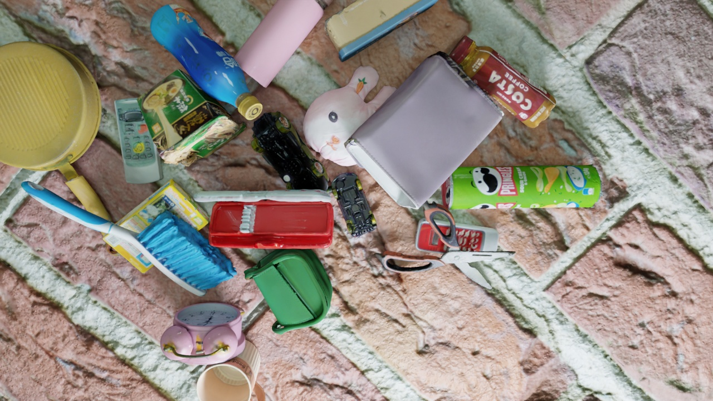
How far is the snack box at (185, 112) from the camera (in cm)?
76.8
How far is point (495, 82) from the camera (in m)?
0.762
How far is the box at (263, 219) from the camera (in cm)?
77.2
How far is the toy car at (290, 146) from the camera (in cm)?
80.4
